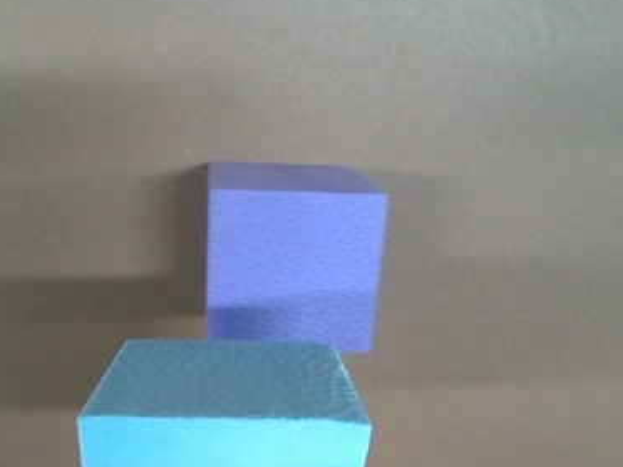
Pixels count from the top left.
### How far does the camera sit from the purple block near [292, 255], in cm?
21.6 centimetres

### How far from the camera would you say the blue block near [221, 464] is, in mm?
131 millimetres

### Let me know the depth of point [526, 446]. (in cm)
32.8 centimetres

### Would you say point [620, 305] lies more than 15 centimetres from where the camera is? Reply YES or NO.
YES

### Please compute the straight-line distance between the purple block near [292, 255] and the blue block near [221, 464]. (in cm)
9.5 centimetres

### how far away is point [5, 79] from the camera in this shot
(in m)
0.245 metres

